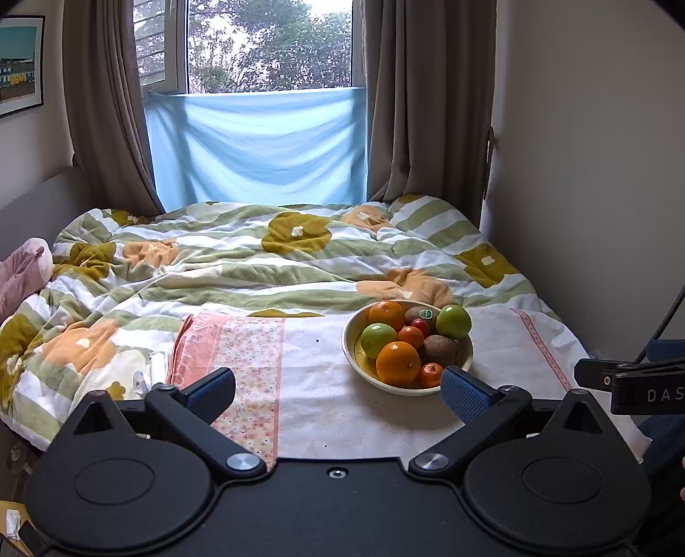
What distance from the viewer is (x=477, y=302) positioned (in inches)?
34.75

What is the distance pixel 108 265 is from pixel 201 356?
31.31 inches

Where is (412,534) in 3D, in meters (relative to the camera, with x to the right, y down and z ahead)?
(0.013, 0.040, 0.043)

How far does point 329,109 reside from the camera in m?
1.397

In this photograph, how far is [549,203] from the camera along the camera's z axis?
1.009m

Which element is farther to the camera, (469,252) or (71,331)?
(469,252)

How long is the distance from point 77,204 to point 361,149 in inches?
58.37

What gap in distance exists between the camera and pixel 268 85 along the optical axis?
4.303 ft

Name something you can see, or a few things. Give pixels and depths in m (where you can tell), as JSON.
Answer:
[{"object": "cream bowl", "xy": [355, 360], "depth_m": 0.466}, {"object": "white cloth", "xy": [343, 411], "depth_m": 0.405}, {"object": "pink toy", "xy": [22, 274]}, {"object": "flowered quilt", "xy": [257, 257], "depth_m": 1.061}]

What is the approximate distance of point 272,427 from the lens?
0.381m

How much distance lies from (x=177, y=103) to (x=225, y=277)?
3.577ft

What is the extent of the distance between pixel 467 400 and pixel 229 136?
168.4 centimetres

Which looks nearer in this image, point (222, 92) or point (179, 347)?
point (179, 347)

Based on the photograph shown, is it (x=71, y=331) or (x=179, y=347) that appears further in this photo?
(x=71, y=331)

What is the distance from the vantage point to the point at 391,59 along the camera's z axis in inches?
41.63

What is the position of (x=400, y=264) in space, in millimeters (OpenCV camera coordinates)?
(206, -110, 1026)

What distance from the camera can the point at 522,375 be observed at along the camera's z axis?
0.445 m

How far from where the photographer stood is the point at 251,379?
1.457 feet
